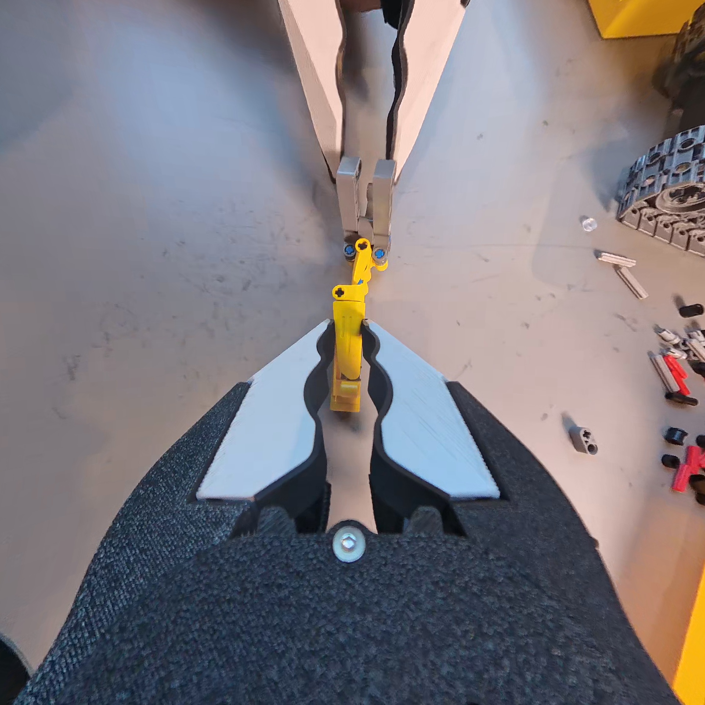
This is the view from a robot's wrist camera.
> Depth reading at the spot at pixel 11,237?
It's about 155 millimeters away.
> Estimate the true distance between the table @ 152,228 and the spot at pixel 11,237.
Looks like 69 millimeters.
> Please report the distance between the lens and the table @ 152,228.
The depth is 164 millimeters.
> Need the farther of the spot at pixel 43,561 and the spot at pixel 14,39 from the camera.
The spot at pixel 14,39 is the farther one.
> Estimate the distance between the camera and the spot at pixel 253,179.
I'd say 175 millimeters.
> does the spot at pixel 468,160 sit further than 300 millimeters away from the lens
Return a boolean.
false
